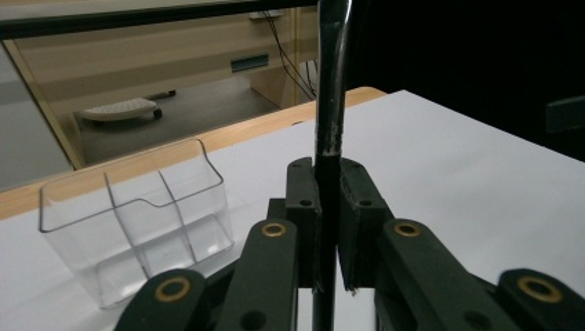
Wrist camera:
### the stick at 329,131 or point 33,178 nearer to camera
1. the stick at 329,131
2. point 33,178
1.

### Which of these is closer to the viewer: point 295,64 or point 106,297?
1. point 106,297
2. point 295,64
1.

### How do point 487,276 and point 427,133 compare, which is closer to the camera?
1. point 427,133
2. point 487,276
2.

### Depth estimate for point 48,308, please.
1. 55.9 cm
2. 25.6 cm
2.

